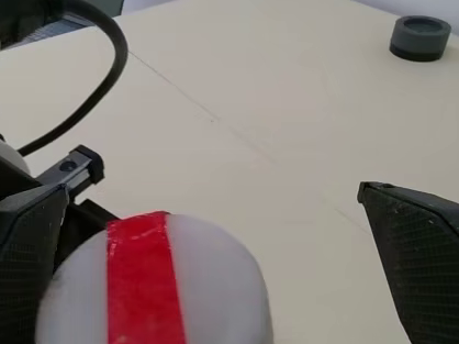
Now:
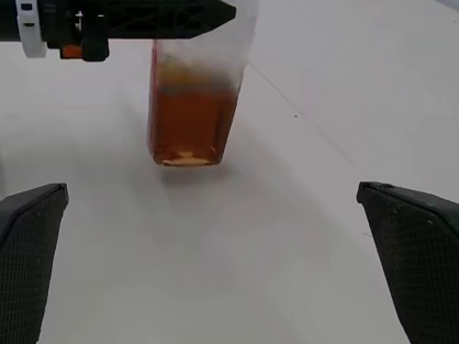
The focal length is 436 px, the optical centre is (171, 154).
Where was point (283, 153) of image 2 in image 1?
[201, 155]
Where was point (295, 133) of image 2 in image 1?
[209, 135]
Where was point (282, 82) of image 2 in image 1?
[193, 91]
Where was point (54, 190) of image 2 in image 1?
on the gripper
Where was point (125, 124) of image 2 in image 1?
[60, 158]
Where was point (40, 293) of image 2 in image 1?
on the gripper
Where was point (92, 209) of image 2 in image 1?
hidden
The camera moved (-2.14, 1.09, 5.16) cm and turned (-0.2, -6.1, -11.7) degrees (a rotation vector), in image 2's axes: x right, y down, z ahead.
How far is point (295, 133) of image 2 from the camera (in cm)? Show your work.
In image 1: (209, 135)
Lens distortion: small
With the camera's turn undone = (209, 135) rotated by (0.2, 6.1, 11.7) degrees = (259, 146)
Disparity in x = 259 − 295 = -36 px
Pixels from centre = 259 − 171 = 88 px
Depth = (focal length × move right − pixels from centre × move ahead) / disparity = (436 × (-2.14) − 88 × 5.16) / (-36) = (-933.04 − 454.08) / (-36) = -1387.12 / (-36) = 38.5 cm
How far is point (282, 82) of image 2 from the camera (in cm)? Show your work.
In image 1: (193, 91)
Lens distortion: small
With the camera's turn undone = (193, 91) rotated by (0.2, 6.1, 11.7) degrees = (252, 99)
Disparity in x = 252 − 282 = -30 px
Pixels from centre = 252 − 171 = 81 px
Depth = (focal length × move right − pixels from centre × move ahead) / disparity = (436 × (-2.14) − 81 × 5.16) / (-30) = (-933.04 − 417.96) / (-30) = -1351 / (-30) = 45.0 cm
